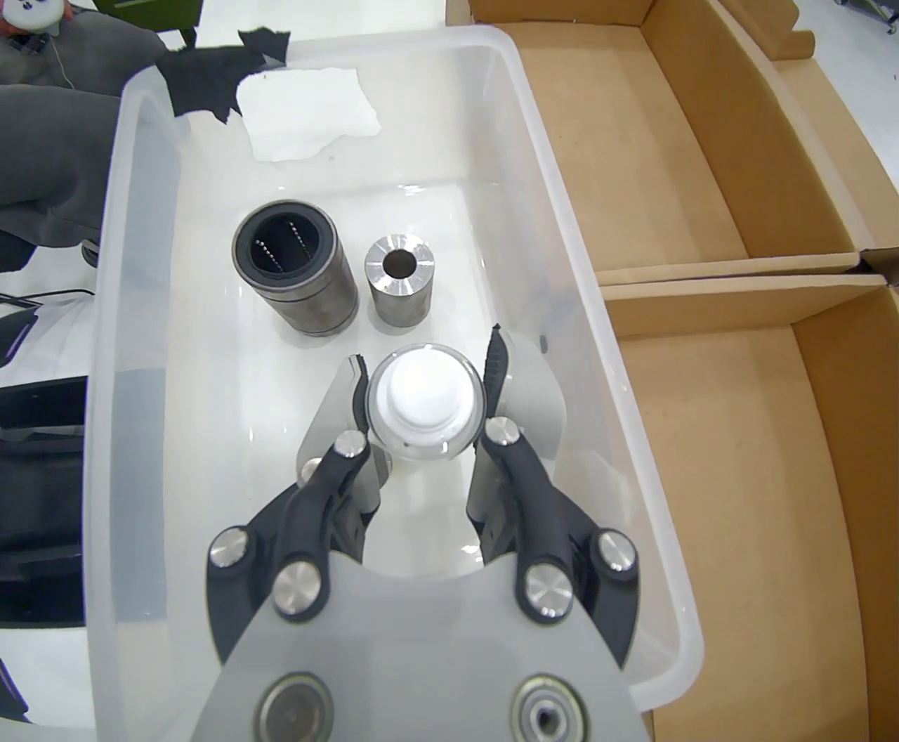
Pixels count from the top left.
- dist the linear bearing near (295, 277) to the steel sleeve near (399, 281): 5 centimetres
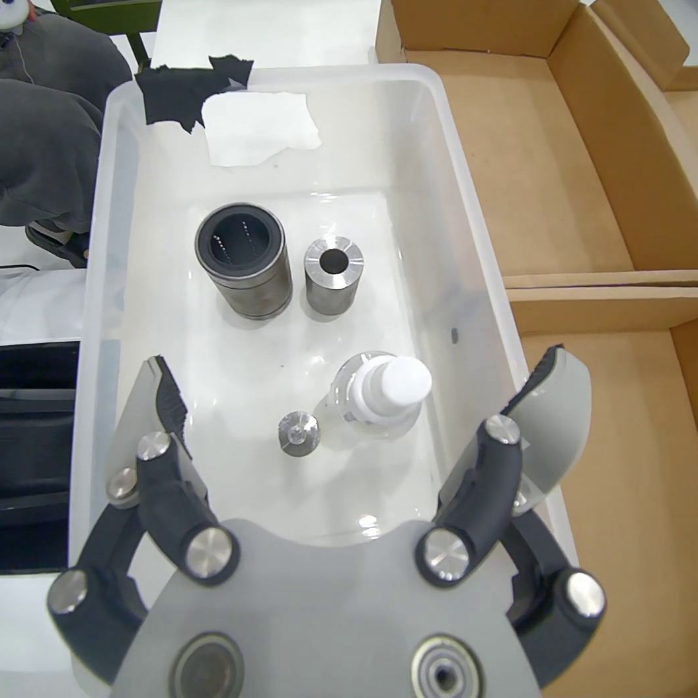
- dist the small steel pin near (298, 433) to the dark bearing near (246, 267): 10 centimetres
